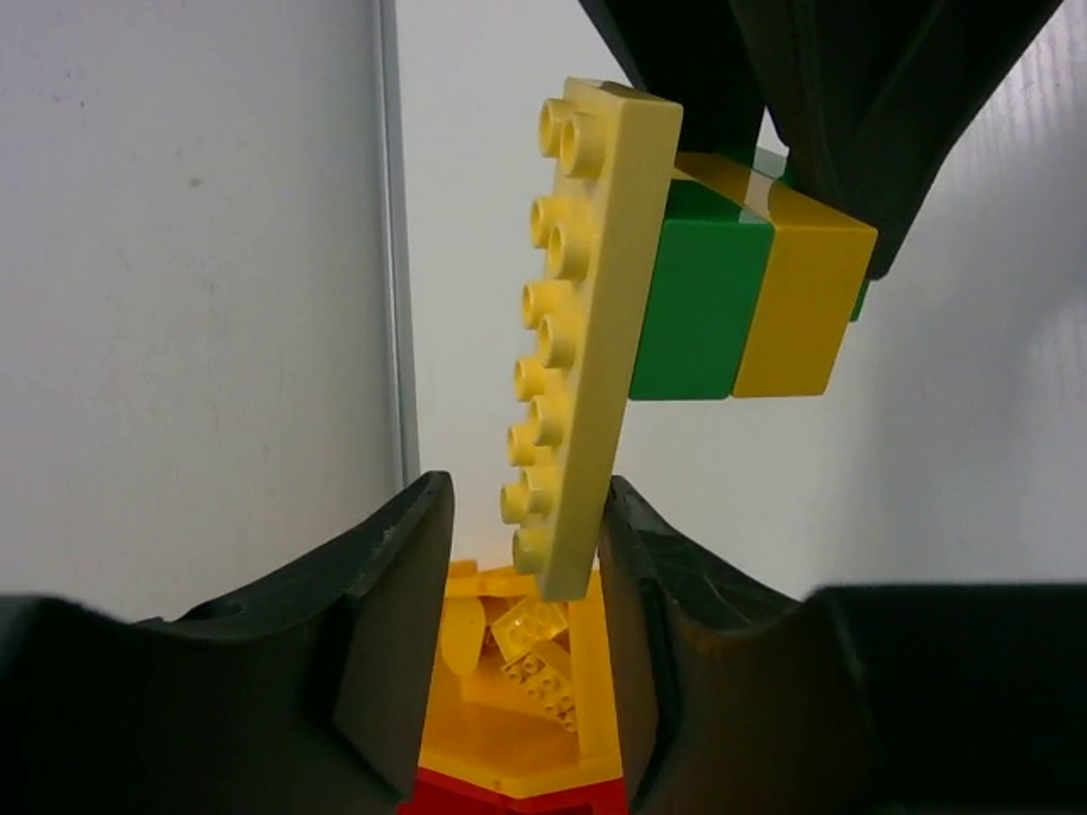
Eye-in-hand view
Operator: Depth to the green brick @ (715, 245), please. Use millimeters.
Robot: around 103 mm
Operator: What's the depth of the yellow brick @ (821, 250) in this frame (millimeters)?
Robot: around 106 mm
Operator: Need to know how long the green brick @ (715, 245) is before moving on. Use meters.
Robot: around 0.034 m
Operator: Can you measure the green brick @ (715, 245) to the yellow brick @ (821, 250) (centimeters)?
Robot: around 1.8 cm
